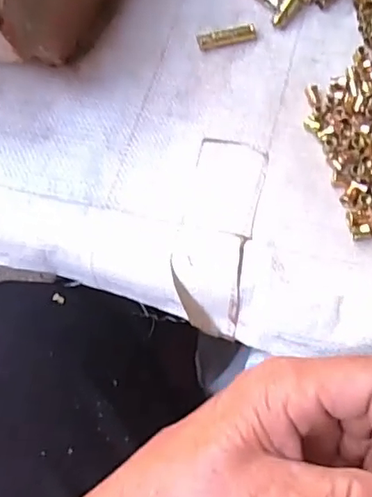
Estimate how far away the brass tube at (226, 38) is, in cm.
35.8
